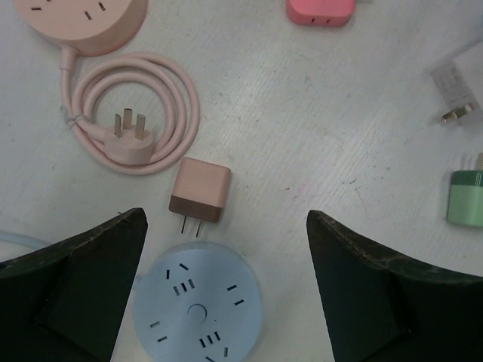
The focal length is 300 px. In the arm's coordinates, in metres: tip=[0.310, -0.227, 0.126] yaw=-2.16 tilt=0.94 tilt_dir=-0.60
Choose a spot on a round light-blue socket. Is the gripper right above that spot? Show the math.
Round light-blue socket: pixel (198, 305)
Where the gripper would land: (229, 209)
Error right in the picture ≈ -0.023 m
Error up in the picture ≈ -0.073 m
Picture right, in the arm's axes = (cos(yaw), sin(yaw)) = (cos(-2.16), sin(-2.16)) = (-0.556, -0.831)
Picture up, in the arm's axes = (-sin(yaw), cos(yaw)) = (0.831, -0.556)
Move = error right * picture right + error up * picture up = -0.023 * (-0.556, -0.831) + (-0.073) * (0.831, -0.556) = (-0.048, 0.060) m
New position = tip + move = (0.310, -0.227) + (-0.048, 0.060) = (0.262, -0.167) m
Length of the move = sqrt((-0.048)^2 + 0.060^2) = 0.077 m
Lined up (within 0.02 m)? 0.077 >= 0.02, so no
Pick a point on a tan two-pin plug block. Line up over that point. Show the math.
Tan two-pin plug block: pixel (201, 190)
Where the gripper would land: (229, 209)
Error right in the picture ≈ -0.021 m
Error up in the picture ≈ 0.015 m
Picture right, in the arm's axes = (cos(yaw), sin(yaw)) = (cos(-2.16), sin(-2.16)) = (-0.556, -0.831)
Picture up, in the arm's axes = (-sin(yaw), cos(yaw)) = (0.831, -0.556)
Move = error right * picture right + error up * picture up = -0.021 * (-0.556, -0.831) + 0.015 * (0.831, -0.556) = (0.024, 0.009) m
New position = tip + move = (0.310, -0.227) + (0.024, 0.009) = (0.334, -0.218) m
Length of the move = sqrt(0.024^2 + 0.009^2) = 0.026 m
Lined up before moving (within 0.02 m)? 0.026 >= 0.02, so no
